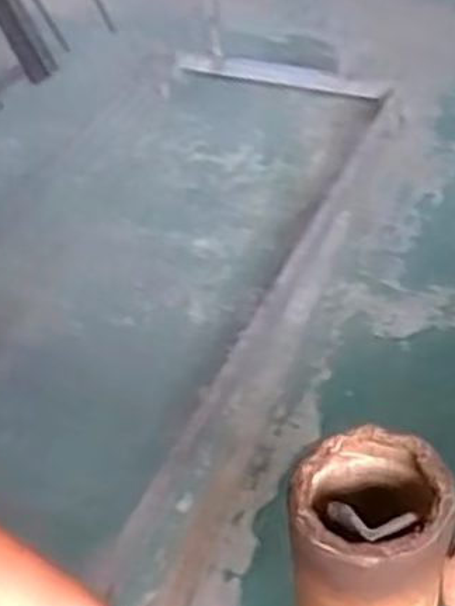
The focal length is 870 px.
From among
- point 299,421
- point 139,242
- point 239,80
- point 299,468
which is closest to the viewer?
point 299,468

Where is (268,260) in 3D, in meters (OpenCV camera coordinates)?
(0.109, -0.105, 2.281)

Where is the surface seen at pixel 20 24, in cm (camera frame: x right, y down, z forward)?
(-32.3, -43.3, 152.1)

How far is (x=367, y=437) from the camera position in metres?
0.457

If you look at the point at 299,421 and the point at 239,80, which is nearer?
the point at 299,421

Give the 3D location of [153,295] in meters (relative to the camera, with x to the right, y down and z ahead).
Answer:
(-0.184, -0.013, 2.280)

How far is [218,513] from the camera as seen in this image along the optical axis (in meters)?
1.725

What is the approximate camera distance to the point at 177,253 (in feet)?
7.827

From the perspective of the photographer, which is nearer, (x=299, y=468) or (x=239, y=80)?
(x=299, y=468)

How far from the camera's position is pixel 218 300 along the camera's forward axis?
2.236 metres

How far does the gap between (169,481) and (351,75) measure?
1.539 m

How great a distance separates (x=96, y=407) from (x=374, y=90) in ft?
4.169

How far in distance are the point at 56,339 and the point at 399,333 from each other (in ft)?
2.770

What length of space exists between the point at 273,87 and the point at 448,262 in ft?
2.970

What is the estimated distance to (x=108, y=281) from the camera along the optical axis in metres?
2.370

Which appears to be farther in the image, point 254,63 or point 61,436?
point 254,63

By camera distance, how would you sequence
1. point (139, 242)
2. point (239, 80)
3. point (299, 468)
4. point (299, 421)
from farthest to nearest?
point (239, 80) → point (139, 242) → point (299, 421) → point (299, 468)

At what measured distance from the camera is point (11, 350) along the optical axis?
2.205 meters

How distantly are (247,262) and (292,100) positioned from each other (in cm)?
69.7

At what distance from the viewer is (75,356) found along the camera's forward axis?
2.173 metres

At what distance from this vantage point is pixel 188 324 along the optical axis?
2195 mm

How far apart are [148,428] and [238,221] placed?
30.55 inches

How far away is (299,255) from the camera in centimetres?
207.8
